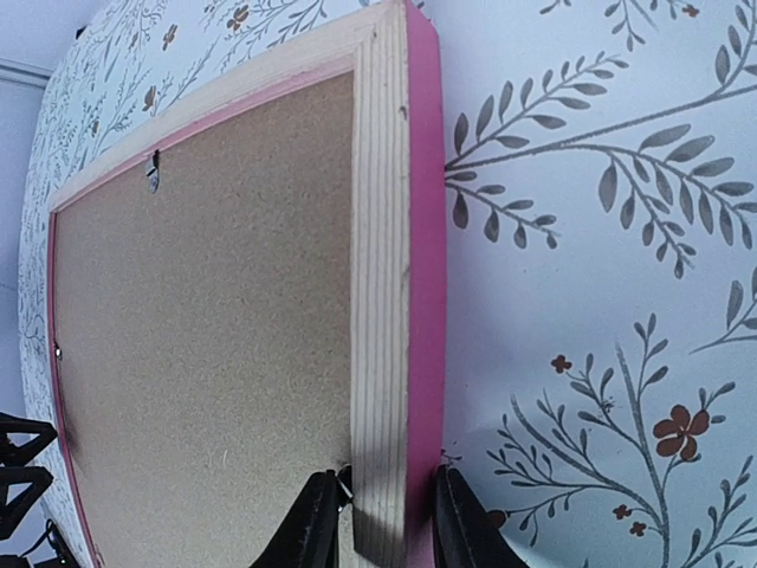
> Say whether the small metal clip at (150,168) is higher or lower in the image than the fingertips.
higher
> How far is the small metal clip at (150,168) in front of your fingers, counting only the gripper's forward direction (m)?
0.109
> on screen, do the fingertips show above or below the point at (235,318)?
below
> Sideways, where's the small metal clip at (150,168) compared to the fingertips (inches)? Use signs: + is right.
-4.3
